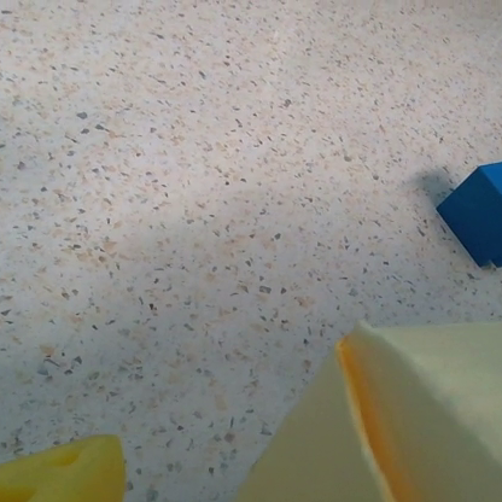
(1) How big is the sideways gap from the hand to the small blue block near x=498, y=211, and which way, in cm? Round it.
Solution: 12 cm to the right.
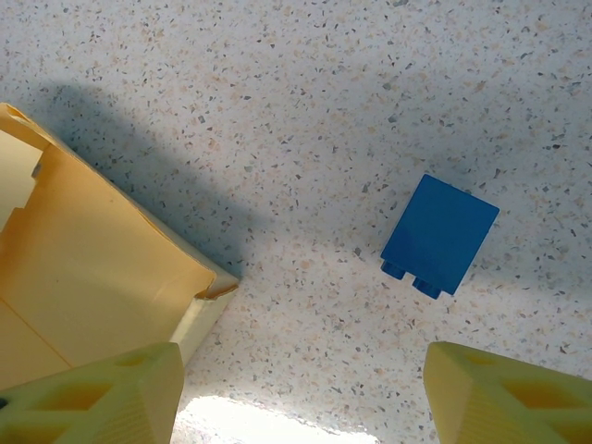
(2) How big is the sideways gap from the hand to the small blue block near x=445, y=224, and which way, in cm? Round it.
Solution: 6 cm to the right.
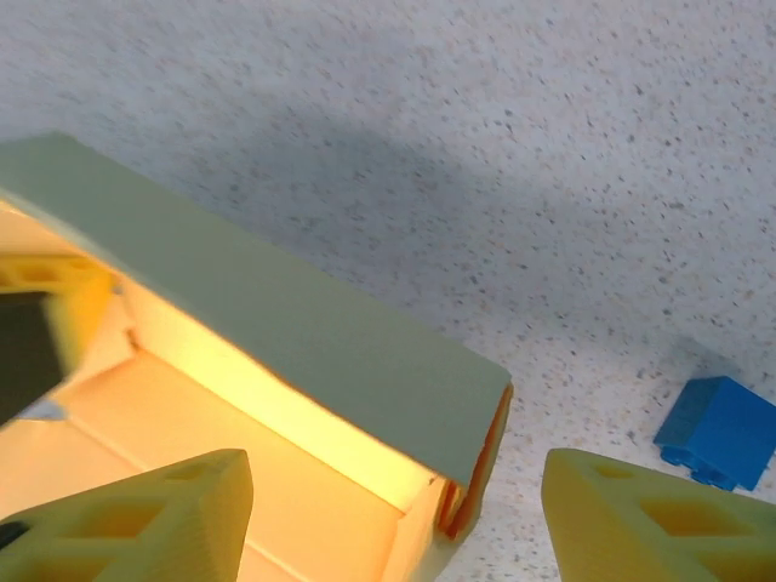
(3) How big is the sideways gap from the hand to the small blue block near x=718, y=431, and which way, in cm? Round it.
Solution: 14 cm to the right.
